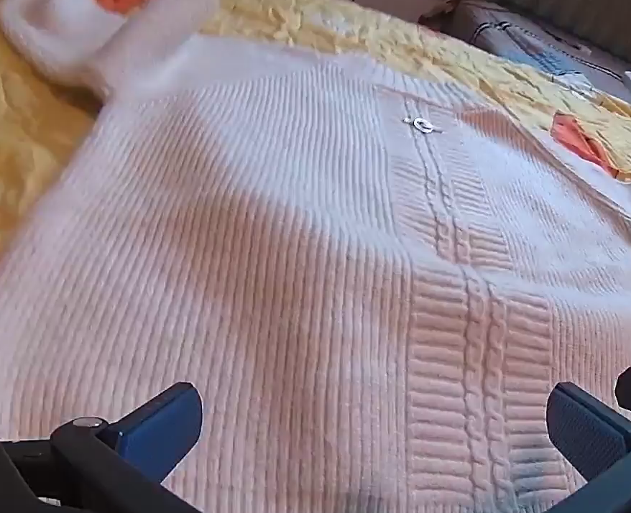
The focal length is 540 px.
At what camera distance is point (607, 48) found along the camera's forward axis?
1460mm

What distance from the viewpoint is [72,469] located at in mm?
81

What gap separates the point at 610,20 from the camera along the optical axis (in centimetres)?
141.0

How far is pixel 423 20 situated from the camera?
4.776 feet

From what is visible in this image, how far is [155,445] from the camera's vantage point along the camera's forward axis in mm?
113

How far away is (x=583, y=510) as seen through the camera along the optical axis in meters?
0.063

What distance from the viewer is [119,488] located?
7.5cm
